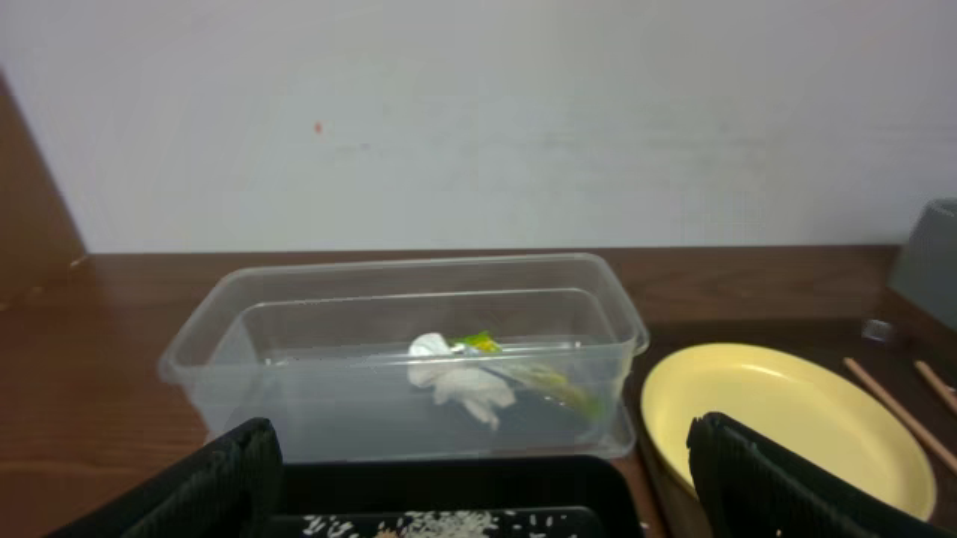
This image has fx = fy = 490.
The approach-axis offset between the TCP and the pale-yellow plate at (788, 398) is 24.0 cm.
Aligning the TCP with the pale-yellow plate requires a shift to the right.
